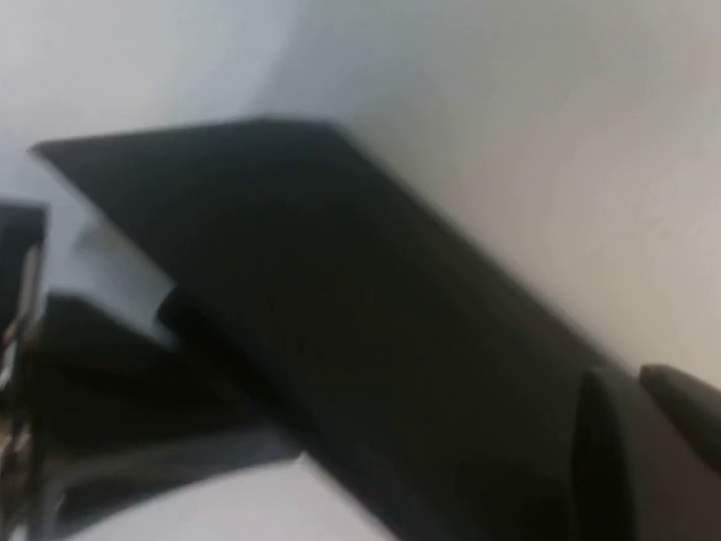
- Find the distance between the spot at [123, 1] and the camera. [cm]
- 23.7 cm
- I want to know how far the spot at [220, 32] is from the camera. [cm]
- 22.5 cm
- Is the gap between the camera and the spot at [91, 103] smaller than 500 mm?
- yes
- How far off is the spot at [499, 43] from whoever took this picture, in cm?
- 19.3 cm
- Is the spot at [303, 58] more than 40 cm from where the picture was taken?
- no
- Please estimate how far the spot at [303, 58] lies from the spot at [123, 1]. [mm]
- 66 mm
